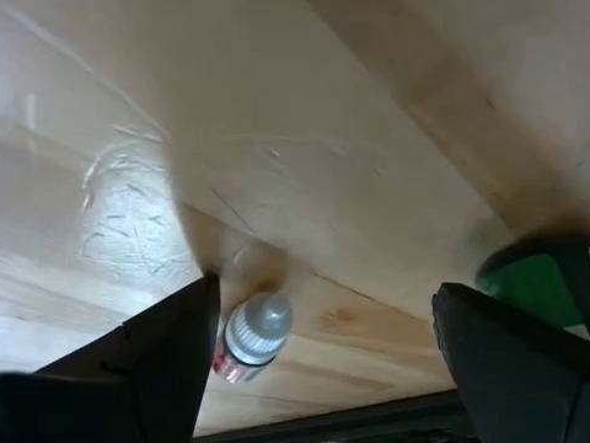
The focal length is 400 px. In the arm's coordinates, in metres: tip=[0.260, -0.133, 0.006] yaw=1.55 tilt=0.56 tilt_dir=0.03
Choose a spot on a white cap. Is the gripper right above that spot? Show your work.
White cap: at (251, 335)
Spot straight below the gripper: (328, 280)
Offset right in the image ≈ -0.022 m
Offset up in the image ≈ -0.005 m
Image right, in the arm's axes = (cos(yaw), sin(yaw)) = (cos(1.55), sin(1.55)) = (0.021, 1.000)
Image up, in the arm's axes = (-sin(yaw), cos(yaw)) = (-1.000, 0.021)
Move = offset right × image right + offset up × image up = -0.022 × (0.021, 1.000) + (-0.005) × (-1.000, 0.021) = (0.005, -0.022) m
New position = tip + move = (0.260, -0.133) + (0.005, -0.022) = (0.265, -0.155) m
Length of the move = √(0.005² + (-0.022)²) = 0.023 m
Lined up (within 0.02 m)? 0.023 ≥ 0.02, so no
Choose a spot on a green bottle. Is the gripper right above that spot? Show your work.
Green bottle: at (562, 295)
Spot straight below the gripper: (328, 280)
Offset right in the image ≈ 0.056 m
Offset up in the image ≈ 0.011 m (measured in the arm's xy plane; from this camera angle, the point appears below the landing spot)
Image right, in the arm's axes = (cos(yaw), sin(yaw)) = (cos(1.55), sin(1.55)) = (0.021, 1.000)
Image up, in the arm's axes = (-sin(yaw), cos(yaw)) = (-1.000, 0.021)
Move = offset right × image right + offset up × image up = 0.056 × (0.021, 1.000) + 0.011 × (-1.000, 0.021) = (-0.010, 0.056) m
New position = tip + move = (0.260, -0.133) + (-0.010, 0.056) = (0.250, -0.077) m
Length of the move = √((-0.010)² + 0.056²) = 0.057 m
Lined up (within 0.02 m)? 0.057 ≥ 0.02, so no
